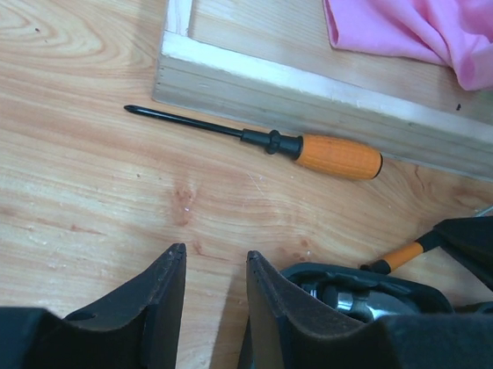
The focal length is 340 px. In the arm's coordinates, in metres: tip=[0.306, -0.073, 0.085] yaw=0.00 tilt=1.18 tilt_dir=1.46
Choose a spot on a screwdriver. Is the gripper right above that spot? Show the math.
Screwdriver: at (339, 157)
Going straight down, the gripper lands at: (184, 274)
Gap right in the picture ~ 0.100 m
Gap up in the picture ~ 0.084 m
Picture right, in the arm's axes = (cos(yaw), sin(yaw)) = (cos(0.00), sin(0.00)) = (1.000, 0.000)
Picture up, in the arm's axes = (-sin(yaw), cos(yaw)) = (0.000, 1.000)
Move = gap right * picture right + gap up * picture up = 0.100 * (1.000, 0.000) + 0.084 * (0.000, 1.000) = (0.100, 0.084) m
New position = tip + move = (0.306, -0.073) + (0.100, 0.084) = (0.406, 0.011) m
Distance to move = sqrt(0.100**2 + 0.084**2) = 0.131 m
Lined up (within 0.02 m)? 0.131 >= 0.02, so no
